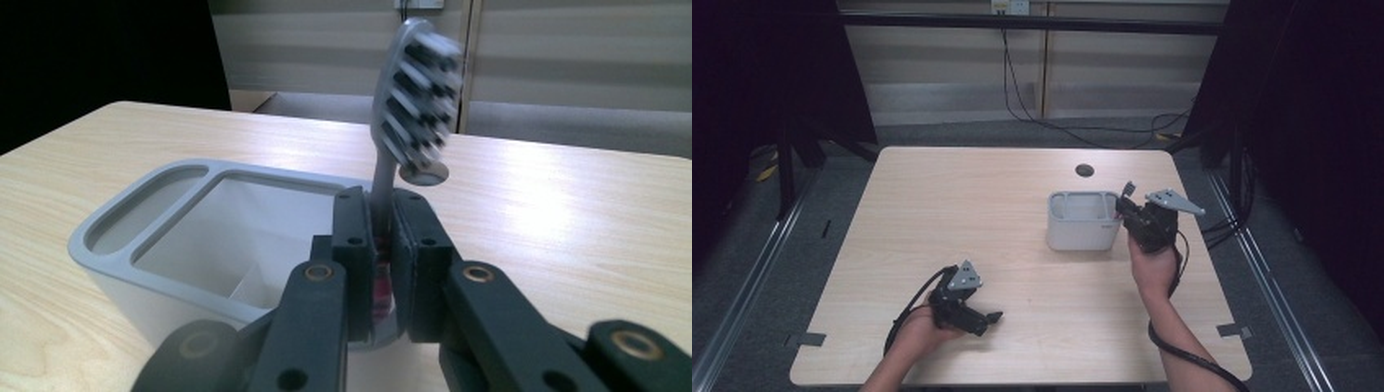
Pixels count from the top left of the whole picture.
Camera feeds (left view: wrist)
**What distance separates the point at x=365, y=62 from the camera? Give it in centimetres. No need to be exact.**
153

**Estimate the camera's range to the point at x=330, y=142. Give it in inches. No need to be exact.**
17

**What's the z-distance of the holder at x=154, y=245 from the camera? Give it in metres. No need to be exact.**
0.15

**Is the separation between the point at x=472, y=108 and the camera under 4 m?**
yes

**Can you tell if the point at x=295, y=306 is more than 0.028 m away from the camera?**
yes

